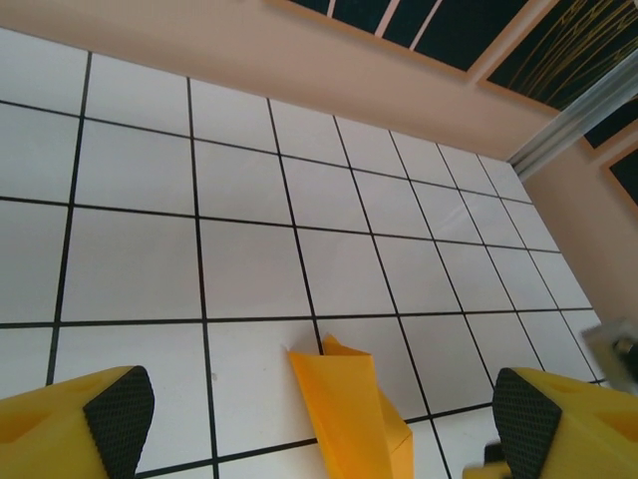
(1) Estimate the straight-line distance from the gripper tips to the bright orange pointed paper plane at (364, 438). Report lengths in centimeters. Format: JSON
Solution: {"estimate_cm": 20.4}
